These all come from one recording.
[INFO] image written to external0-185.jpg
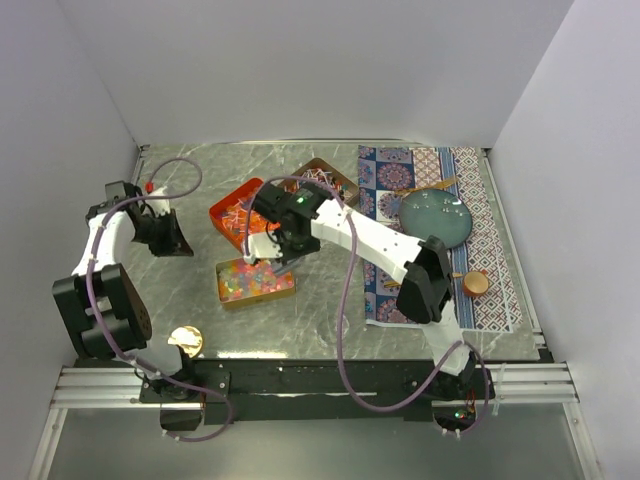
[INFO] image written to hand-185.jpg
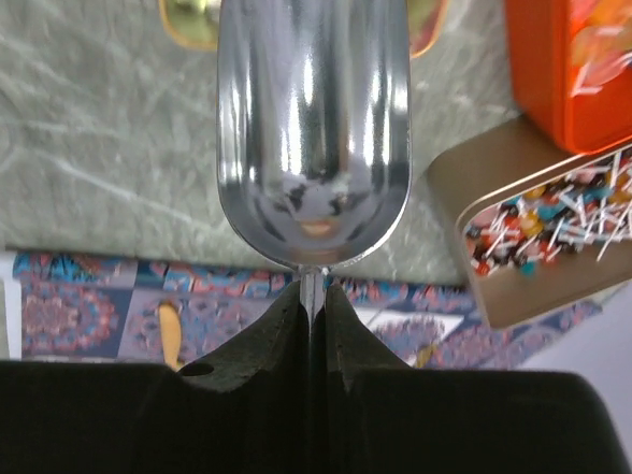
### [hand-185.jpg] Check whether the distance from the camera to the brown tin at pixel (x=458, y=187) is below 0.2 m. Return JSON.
{"result": false}

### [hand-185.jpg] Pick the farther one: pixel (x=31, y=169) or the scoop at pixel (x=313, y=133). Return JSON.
{"result": "pixel (x=31, y=169)"}

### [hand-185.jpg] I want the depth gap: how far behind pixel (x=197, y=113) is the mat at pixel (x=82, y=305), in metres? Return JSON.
{"result_m": 0.10}

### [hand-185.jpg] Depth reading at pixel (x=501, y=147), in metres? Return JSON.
{"result_m": 0.28}

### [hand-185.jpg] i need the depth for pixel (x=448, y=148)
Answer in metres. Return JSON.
{"result_m": 0.30}

